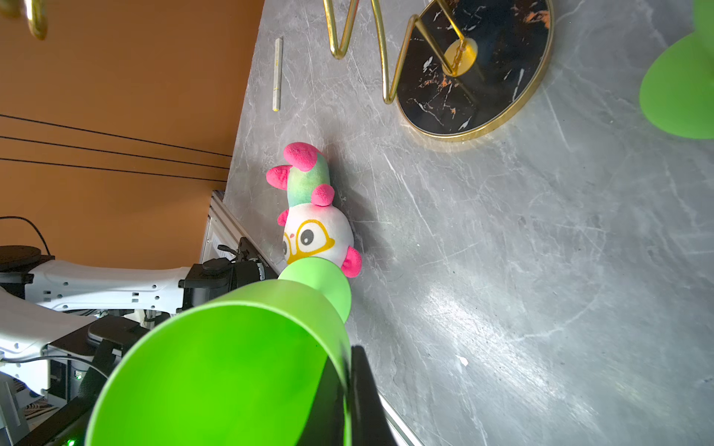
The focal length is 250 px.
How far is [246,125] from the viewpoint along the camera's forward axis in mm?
596

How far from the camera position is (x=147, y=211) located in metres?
0.634

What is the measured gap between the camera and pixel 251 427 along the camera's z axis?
114 mm

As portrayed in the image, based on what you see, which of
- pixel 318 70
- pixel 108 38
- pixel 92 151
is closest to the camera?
pixel 318 70

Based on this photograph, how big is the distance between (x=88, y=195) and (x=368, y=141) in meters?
0.623

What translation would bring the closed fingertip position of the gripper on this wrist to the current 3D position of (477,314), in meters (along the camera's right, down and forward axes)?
(0.140, 0.049, 0.176)

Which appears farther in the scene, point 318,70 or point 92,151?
point 92,151

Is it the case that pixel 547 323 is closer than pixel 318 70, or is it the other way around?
pixel 547 323

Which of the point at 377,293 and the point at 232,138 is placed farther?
the point at 232,138

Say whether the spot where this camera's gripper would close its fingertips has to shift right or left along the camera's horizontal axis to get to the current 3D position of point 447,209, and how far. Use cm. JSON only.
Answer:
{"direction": "right", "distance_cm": 11.6}

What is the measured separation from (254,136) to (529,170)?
0.528 m

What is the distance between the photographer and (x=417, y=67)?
294 millimetres

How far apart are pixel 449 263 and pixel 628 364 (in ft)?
0.496

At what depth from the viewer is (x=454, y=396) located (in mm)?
285

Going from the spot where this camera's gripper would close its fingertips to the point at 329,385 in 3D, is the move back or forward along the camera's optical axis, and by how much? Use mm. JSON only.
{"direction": "back", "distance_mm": 22}

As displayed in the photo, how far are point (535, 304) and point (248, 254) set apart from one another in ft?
1.725

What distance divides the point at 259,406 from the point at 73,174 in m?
0.671

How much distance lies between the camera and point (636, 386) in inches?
7.72

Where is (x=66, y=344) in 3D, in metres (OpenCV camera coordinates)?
(-0.287, 0.123, 0.254)

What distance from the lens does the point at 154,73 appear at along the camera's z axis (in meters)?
0.524

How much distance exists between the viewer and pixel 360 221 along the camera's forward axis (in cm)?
37.3

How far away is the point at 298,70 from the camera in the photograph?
1.543 ft

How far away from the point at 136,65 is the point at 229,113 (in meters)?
0.195

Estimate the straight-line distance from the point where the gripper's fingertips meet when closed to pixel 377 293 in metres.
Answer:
0.268

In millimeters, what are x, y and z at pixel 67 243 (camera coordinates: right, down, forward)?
(-624, 57, 555)

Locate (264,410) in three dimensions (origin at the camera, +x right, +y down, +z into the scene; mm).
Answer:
(-41, 89, 121)

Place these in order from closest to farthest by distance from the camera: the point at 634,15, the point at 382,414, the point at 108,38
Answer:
1. the point at 382,414
2. the point at 634,15
3. the point at 108,38
